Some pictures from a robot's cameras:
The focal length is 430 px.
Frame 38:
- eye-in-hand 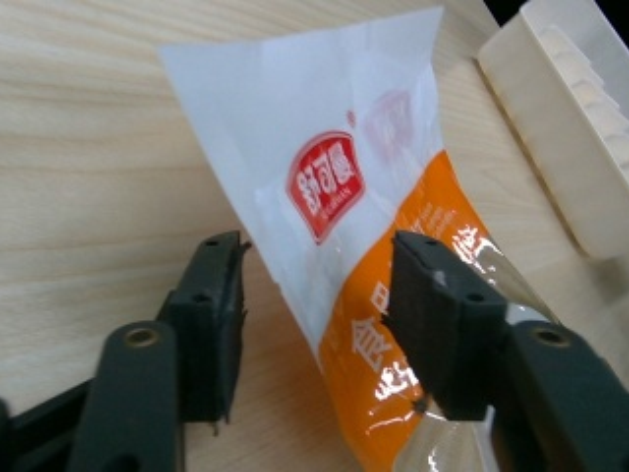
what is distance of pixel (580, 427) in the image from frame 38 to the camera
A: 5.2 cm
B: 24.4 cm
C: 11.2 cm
A: 5.2 cm
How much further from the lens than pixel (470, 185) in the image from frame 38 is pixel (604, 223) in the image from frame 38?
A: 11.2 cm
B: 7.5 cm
B: 7.5 cm
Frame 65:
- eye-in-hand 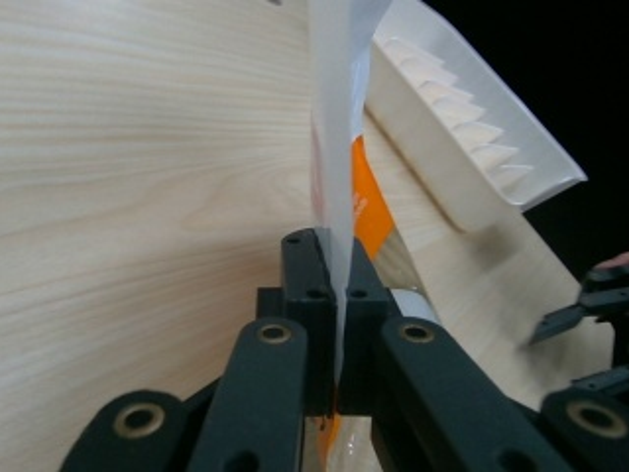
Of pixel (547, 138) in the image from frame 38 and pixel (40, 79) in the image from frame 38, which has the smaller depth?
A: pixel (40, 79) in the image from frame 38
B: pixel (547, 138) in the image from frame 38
A: pixel (40, 79) in the image from frame 38
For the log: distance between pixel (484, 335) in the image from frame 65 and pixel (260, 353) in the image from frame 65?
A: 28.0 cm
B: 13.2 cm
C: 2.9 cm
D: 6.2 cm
A: 28.0 cm
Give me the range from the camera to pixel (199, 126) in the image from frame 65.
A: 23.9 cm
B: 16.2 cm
A: 23.9 cm
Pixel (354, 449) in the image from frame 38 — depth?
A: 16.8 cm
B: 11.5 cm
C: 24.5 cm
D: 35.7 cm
B: 11.5 cm
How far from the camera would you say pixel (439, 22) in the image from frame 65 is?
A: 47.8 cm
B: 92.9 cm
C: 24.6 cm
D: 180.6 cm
A: 47.8 cm
